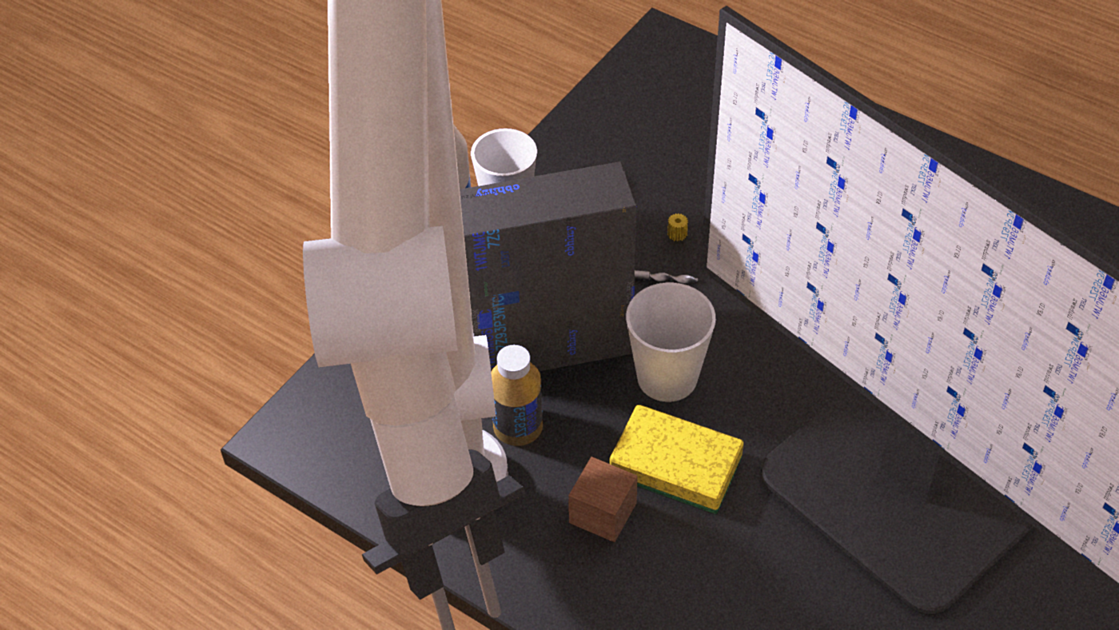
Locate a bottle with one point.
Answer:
(516, 397)

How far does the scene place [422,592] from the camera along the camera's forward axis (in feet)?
3.26

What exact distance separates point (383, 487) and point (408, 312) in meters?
0.68

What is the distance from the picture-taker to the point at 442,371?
0.92 meters

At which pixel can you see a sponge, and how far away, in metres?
(678, 458), 1.504 metres

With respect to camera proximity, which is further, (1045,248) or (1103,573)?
(1103,573)

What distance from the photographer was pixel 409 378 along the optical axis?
90.5cm

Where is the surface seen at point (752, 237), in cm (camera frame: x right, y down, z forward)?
(17.4, -7.0, 144.6)

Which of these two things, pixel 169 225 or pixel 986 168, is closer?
pixel 986 168

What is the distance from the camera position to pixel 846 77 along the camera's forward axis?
9.005 ft

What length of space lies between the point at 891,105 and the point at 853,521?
136.6 centimetres

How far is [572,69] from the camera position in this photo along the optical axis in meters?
2.77

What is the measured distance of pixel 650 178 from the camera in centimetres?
177.1

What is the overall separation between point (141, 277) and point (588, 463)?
1.23 metres

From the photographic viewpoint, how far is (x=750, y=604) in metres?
1.44

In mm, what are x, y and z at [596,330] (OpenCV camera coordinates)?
(37, 15, 1575)

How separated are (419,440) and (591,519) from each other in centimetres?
56.5

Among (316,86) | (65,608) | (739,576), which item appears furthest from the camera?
(316,86)

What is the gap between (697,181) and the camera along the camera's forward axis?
1767mm
